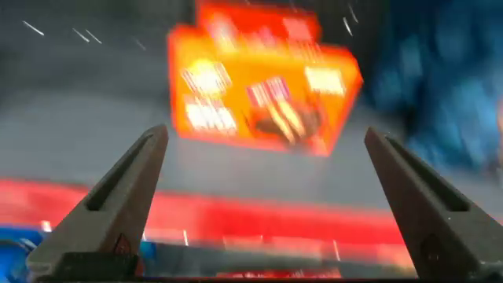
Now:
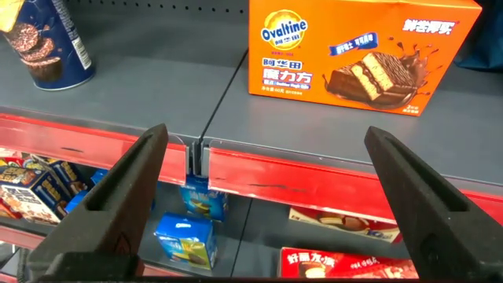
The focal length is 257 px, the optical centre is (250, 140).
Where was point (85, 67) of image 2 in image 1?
out of view
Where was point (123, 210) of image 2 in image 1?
on the gripper
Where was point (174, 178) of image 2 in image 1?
hidden
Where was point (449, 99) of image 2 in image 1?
[348, 135]
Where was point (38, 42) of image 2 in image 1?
out of view
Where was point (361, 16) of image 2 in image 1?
[273, 71]
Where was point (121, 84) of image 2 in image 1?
[25, 124]
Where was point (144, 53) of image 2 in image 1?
[55, 87]
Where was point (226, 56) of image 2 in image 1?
[151, 93]
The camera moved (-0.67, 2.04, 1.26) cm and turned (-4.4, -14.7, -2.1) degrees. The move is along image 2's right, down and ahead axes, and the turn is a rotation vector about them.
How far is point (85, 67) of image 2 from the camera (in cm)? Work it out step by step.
Match in image 1: out of view, so can't triangulate
Estimated depth ≈ 30.2 cm
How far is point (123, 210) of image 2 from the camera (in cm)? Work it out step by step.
Match in image 1: it moves with the camera, so can't triangulate
Estimated depth ≈ 7.6 cm
